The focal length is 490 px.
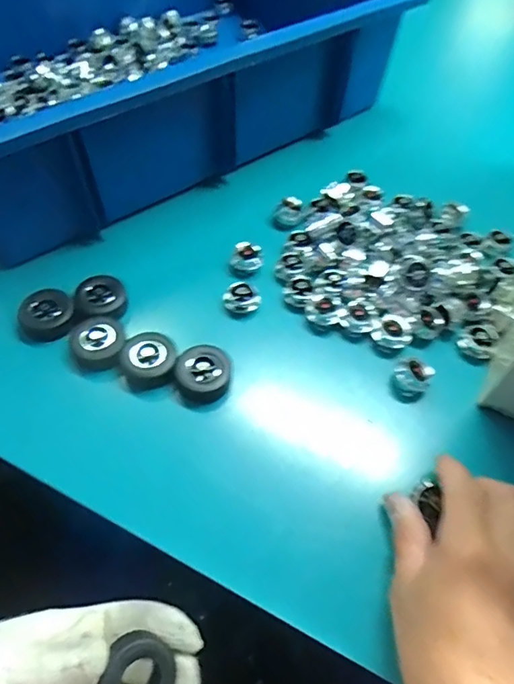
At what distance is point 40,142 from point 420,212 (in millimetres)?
303

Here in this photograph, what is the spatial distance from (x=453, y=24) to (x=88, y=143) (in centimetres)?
95.5

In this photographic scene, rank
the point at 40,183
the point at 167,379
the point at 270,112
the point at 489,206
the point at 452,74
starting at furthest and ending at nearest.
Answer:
1. the point at 452,74
2. the point at 489,206
3. the point at 270,112
4. the point at 40,183
5. the point at 167,379

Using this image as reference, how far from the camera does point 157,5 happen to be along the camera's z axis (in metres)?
0.695

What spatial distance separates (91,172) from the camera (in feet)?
1.245

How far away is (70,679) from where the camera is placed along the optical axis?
22.9 centimetres

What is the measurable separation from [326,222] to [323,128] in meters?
0.167

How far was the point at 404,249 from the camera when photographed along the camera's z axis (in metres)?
0.383

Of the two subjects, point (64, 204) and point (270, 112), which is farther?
point (270, 112)

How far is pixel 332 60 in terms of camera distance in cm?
45.8

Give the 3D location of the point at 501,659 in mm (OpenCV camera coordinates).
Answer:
(101, 131, 201)

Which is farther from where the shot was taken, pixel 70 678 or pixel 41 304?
pixel 41 304

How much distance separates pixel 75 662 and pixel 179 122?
1.206ft

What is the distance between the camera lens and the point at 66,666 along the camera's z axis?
0.230 meters

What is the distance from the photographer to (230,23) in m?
0.642

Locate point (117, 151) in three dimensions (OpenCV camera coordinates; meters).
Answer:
(-0.107, -0.147, 0.375)

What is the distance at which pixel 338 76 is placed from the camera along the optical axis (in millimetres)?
473

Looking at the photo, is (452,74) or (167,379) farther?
(452,74)

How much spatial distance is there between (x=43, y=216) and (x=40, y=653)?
0.311m

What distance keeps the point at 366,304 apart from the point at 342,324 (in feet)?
0.085

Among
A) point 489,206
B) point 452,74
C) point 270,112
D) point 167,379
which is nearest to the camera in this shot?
point 167,379

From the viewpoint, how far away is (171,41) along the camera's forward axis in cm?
59.0

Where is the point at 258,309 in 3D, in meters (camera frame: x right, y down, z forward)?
(0.001, -0.025, 0.366)
